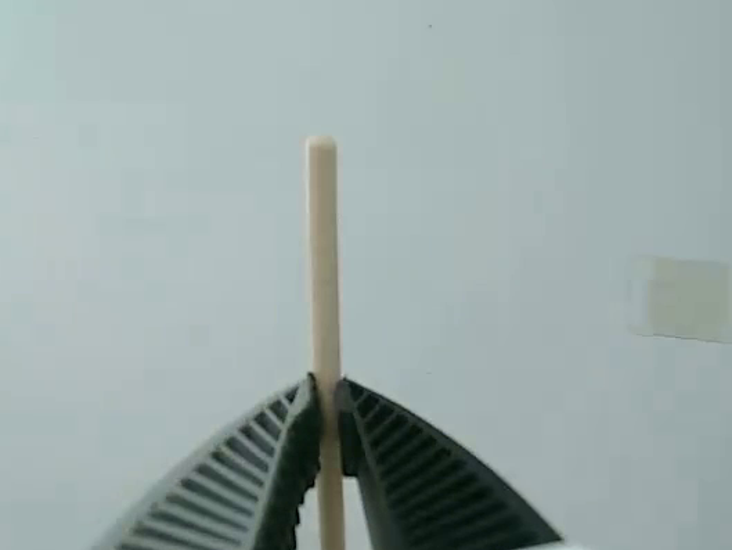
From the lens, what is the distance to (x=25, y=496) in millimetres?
457

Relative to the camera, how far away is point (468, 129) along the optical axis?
1.637 feet

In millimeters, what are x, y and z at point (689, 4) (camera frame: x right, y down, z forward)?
(268, -223, 512)

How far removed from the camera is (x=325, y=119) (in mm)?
498

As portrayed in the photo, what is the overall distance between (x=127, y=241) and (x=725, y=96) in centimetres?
48.6

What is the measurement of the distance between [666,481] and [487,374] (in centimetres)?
15.0

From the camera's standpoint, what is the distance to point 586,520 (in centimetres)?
45.2

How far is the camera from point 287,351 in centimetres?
46.6

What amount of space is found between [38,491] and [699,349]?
0.500m

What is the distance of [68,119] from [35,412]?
0.730 ft

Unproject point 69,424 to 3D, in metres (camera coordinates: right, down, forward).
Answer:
(-0.215, 0.108, 0.461)

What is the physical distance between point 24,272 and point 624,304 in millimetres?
455

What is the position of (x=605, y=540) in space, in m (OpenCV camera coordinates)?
(0.174, 0.193, 0.450)

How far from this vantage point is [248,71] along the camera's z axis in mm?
503

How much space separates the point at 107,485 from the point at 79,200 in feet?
0.699

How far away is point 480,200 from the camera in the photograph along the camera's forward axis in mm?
489

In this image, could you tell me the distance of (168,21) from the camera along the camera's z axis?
1.667ft

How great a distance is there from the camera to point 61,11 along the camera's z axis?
0.510 metres
